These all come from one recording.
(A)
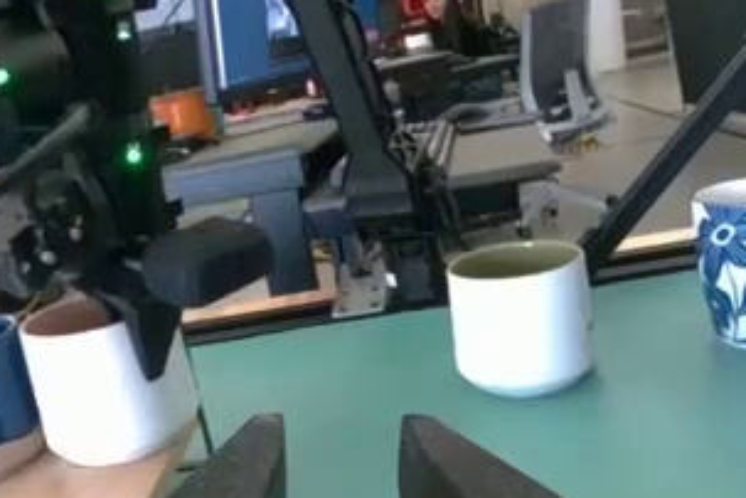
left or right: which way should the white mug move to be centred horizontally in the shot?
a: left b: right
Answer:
a
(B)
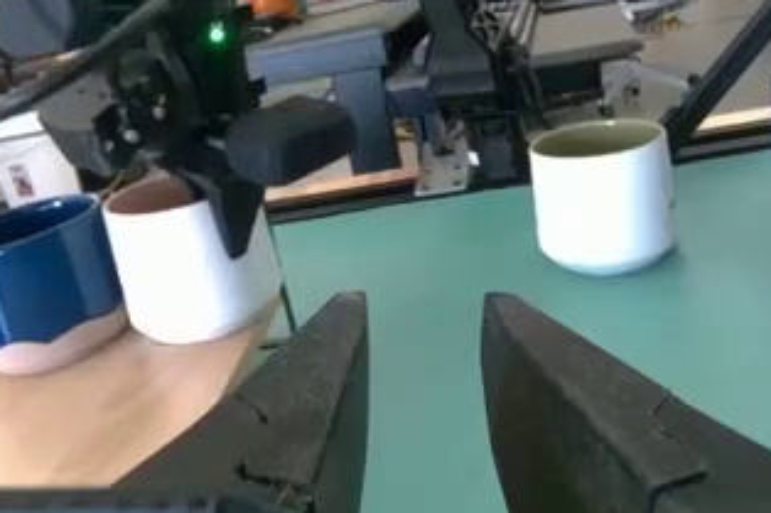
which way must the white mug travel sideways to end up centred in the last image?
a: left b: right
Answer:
a
